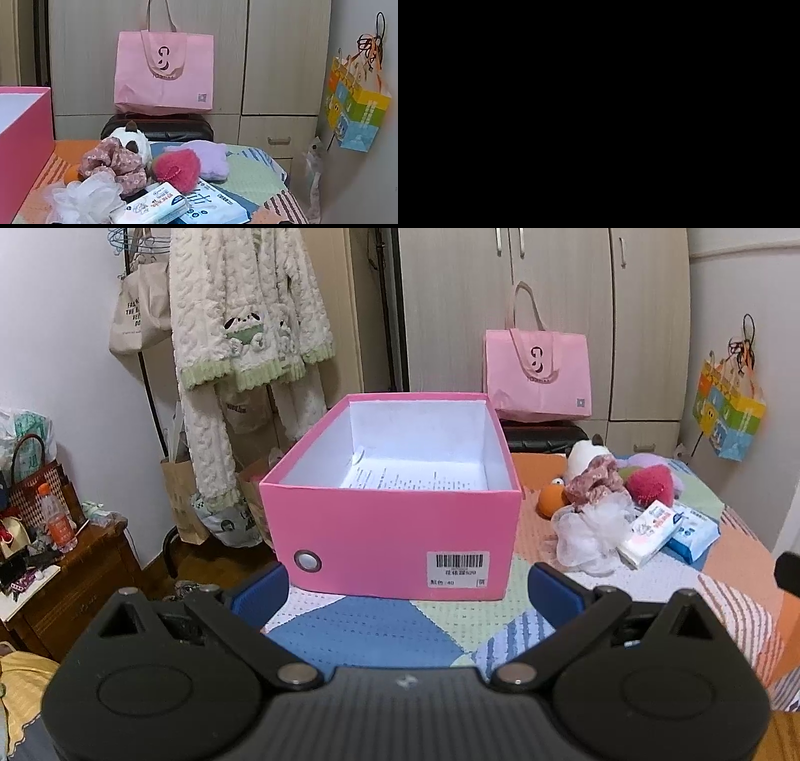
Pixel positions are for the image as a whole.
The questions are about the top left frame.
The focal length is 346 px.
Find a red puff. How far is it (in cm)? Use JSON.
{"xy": [178, 170], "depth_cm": 42.2}
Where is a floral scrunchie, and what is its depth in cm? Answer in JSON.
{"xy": [120, 165], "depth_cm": 42.3}
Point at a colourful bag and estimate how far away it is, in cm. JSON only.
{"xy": [356, 112], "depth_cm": 88.2}
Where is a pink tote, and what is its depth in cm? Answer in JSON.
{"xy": [164, 70], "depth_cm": 109.4}
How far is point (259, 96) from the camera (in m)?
1.287
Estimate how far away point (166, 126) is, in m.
1.098
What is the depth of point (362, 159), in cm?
101.6
